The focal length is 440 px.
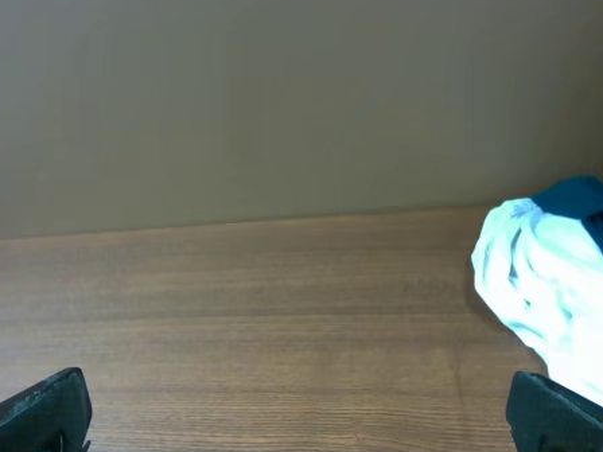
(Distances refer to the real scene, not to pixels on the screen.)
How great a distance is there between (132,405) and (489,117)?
1.672 feet

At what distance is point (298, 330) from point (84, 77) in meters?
0.44

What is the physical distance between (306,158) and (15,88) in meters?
0.40

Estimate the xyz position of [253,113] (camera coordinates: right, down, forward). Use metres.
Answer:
(-0.062, -0.147, 0.576)

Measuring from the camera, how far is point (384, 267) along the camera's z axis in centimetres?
48.9

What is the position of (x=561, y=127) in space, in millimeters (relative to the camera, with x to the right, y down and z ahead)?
(332, -126, 549)

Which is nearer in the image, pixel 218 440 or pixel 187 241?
pixel 218 440

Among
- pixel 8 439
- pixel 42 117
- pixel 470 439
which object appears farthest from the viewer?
pixel 42 117

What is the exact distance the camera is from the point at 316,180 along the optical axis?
61.2cm

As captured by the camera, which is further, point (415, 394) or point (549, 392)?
point (415, 394)

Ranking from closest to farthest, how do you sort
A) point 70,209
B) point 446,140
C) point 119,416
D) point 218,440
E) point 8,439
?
point 8,439
point 218,440
point 119,416
point 446,140
point 70,209

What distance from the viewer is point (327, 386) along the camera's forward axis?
1.112 feet

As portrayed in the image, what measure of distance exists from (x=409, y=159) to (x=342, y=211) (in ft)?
0.39

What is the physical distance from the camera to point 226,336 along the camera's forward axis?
41.1 cm

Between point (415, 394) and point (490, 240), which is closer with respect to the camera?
point (415, 394)

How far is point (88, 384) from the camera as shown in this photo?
37.6 centimetres

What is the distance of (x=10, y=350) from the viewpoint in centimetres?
43.7

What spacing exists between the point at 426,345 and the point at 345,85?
0.33m

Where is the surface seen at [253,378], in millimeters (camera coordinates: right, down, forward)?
(-39, 125, 357)

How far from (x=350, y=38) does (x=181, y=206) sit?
13.16 inches

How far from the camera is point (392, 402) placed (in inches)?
12.43

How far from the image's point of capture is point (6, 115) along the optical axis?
0.61 meters

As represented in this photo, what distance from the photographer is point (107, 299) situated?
502mm
